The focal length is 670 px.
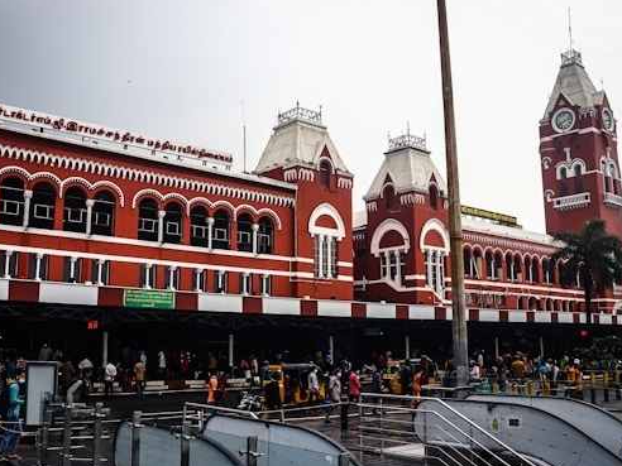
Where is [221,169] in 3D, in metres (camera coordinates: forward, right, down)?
(39.06, -5.24, -3.71)

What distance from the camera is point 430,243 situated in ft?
164

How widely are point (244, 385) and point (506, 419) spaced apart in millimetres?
22382

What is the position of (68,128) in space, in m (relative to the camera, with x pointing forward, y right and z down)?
(33.38, -12.25, -5.31)

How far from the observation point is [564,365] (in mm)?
34894

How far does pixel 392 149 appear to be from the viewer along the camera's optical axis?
171ft

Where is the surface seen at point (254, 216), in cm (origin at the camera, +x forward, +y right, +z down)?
(4012, -339, -99)

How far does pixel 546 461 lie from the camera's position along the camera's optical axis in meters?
10.5

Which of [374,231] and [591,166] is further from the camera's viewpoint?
[591,166]

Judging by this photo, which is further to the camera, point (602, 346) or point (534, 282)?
point (534, 282)

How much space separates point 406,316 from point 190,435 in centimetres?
3194

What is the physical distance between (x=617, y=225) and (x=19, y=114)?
61737mm

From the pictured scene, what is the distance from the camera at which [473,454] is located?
9.67 metres

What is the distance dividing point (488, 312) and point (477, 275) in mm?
12532

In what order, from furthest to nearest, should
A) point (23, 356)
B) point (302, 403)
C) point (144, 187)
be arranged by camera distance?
point (144, 187), point (23, 356), point (302, 403)

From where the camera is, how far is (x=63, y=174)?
3238 cm

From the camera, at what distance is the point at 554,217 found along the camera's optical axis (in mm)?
73692

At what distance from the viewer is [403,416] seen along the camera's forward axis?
18.6 m

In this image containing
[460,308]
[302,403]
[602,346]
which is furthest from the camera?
[602,346]

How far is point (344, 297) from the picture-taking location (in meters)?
43.9

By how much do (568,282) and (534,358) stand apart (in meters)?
7.22

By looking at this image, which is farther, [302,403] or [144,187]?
[144,187]

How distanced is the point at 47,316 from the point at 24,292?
1.42 m
